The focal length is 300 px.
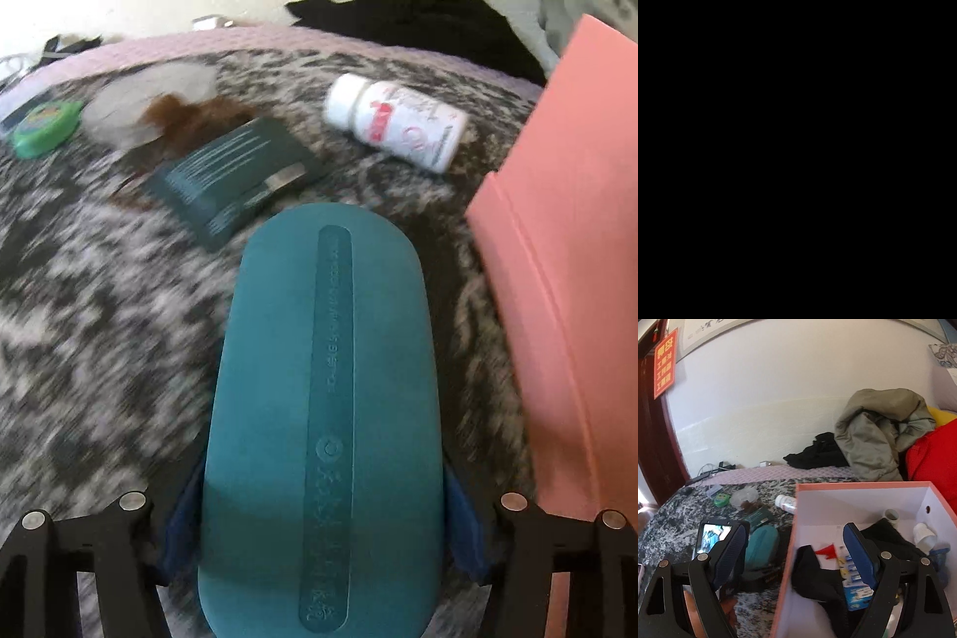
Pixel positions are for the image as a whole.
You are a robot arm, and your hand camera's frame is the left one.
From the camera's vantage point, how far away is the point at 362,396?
85 mm

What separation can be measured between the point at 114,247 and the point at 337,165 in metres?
0.13

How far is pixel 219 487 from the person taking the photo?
0.07m

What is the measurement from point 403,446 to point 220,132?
0.20 metres

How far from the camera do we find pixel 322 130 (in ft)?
0.60

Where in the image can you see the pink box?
[620,295]

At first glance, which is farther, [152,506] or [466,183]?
[466,183]

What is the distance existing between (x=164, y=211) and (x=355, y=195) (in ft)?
0.33

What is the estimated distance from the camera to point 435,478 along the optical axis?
7.6cm

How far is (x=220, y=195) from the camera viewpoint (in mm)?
146

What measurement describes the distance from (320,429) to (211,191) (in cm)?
12.7

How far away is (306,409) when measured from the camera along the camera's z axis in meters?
0.08

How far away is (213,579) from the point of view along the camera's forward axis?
61 millimetres

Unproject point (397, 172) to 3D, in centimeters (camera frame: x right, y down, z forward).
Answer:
(4.6, -8.7, 17.2)

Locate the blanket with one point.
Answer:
(57, 320)

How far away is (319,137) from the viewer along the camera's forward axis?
0.18 m

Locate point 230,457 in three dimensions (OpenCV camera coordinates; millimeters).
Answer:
(-24, 37, 78)

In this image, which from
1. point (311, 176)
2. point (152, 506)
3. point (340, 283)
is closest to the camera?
point (152, 506)

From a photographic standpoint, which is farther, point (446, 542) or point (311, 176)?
point (311, 176)
